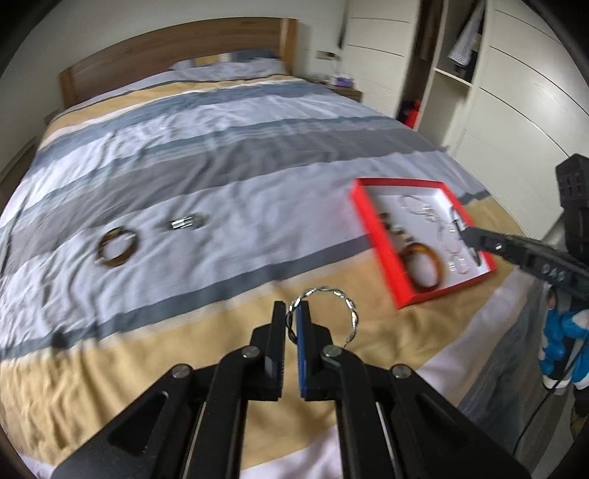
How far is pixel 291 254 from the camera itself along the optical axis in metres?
0.282

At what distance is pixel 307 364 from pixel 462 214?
16.11 inches

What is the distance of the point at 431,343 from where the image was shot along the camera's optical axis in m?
0.212

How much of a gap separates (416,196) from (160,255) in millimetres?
445

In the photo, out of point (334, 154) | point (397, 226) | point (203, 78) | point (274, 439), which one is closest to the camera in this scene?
point (274, 439)

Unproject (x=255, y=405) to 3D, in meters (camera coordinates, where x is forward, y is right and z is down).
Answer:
(0.159, -0.032, 0.137)

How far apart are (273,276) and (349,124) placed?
0.560 m

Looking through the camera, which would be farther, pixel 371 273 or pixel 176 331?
pixel 371 273

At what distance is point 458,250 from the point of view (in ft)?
1.022

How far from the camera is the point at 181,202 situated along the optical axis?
0.326m

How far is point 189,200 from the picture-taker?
33.0 centimetres

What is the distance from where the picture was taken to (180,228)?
29.3 cm

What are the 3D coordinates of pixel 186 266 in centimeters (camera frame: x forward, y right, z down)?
(25.5, -12.9, 2.3)

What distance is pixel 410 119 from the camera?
1.301 metres

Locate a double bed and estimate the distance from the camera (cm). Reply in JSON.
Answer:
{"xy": [206, 155], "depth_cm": 42.4}

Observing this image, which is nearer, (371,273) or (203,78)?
(371,273)

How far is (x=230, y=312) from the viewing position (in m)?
0.226

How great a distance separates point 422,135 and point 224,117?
56.93 inches
